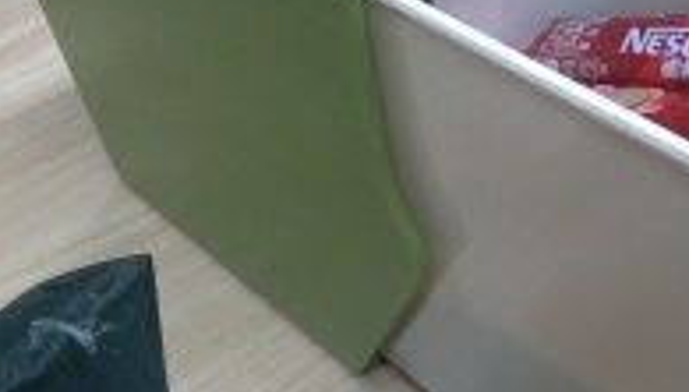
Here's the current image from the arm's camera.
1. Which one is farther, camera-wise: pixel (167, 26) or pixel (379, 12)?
Pixel (167, 26).
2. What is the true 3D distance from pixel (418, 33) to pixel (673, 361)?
Around 5.7 cm.
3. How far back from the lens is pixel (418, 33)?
Around 10.9 cm.
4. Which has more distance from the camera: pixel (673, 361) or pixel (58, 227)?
Pixel (58, 227).
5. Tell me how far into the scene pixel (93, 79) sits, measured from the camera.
Around 22.9 cm.
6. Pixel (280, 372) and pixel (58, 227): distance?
Around 9.7 cm.
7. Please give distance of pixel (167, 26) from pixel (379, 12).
Around 7.0 cm.
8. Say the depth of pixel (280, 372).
Around 20.6 cm.
